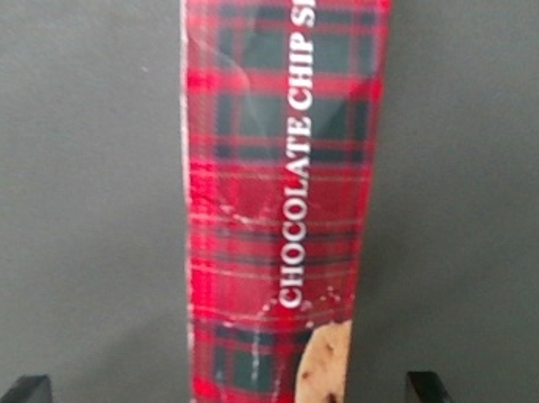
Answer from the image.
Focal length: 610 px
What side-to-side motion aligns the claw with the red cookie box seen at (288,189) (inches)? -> Estimate: 0.6in to the right.
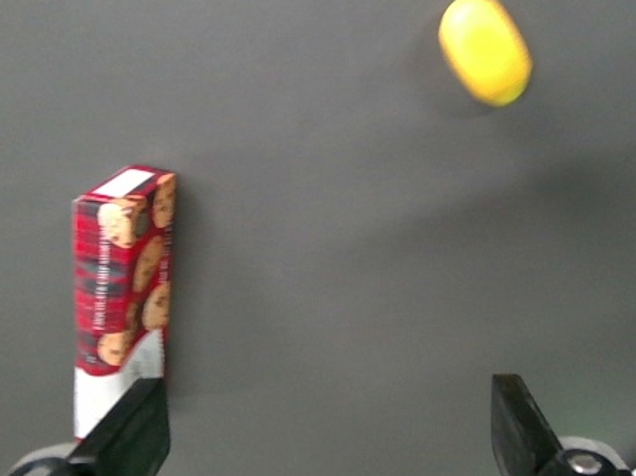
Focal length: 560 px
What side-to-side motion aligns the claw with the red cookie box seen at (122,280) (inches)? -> Estimate: 6.8in to the left.
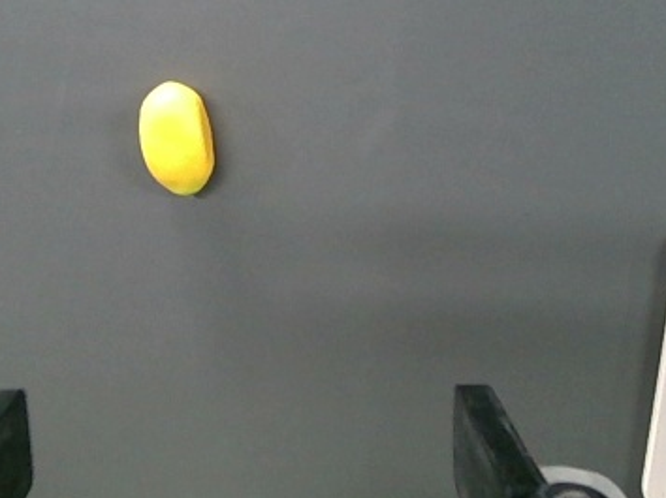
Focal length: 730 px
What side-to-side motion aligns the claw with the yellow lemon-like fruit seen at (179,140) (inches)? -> Estimate: 2.6in to the left.
